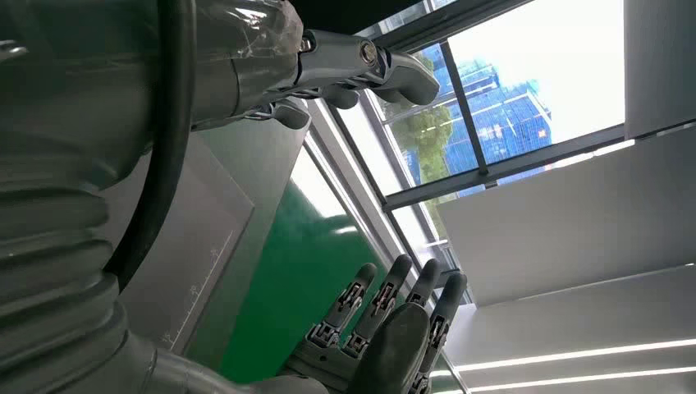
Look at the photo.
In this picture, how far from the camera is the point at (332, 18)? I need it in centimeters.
Approximately 24.9 centimeters.
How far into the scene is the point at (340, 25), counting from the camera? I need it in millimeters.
Approximately 251 millimeters.
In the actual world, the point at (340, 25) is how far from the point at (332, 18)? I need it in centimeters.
Approximately 0.7 centimeters.
